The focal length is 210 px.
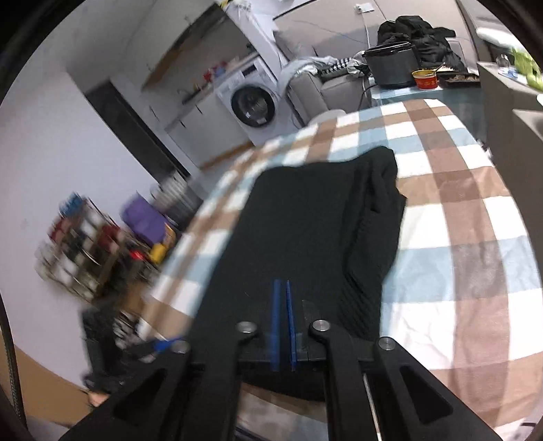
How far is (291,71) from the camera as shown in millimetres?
1422

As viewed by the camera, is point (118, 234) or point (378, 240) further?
point (118, 234)

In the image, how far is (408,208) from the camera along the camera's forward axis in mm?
241

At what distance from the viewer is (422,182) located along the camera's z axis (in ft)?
0.824

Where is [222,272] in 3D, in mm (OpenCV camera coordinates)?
(-80, 83, 329)

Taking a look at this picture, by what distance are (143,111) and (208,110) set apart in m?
1.279

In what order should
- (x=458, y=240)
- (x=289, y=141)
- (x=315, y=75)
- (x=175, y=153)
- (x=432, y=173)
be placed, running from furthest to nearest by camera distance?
(x=175, y=153) → (x=315, y=75) → (x=289, y=141) → (x=432, y=173) → (x=458, y=240)

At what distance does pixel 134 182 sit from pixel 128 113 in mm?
1555

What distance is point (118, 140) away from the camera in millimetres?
1657

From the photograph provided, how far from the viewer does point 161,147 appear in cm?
279.7

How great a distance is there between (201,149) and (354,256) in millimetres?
3036

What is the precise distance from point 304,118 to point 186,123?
171.0 centimetres

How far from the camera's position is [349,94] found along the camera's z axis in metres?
1.339

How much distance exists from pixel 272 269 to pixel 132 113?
134.88 inches

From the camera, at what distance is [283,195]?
0.368m

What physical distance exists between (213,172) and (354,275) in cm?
269.0

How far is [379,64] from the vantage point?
72.8 centimetres

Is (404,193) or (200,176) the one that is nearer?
(404,193)

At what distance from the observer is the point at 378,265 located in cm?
19.1

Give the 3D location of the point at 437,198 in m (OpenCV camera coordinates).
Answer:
(0.224, -0.034, 0.219)

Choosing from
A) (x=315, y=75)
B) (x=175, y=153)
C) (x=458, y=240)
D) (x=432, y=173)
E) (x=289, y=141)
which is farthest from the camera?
(x=175, y=153)

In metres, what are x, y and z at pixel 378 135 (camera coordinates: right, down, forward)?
(0.227, -0.187, 0.387)

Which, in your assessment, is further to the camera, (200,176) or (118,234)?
(200,176)
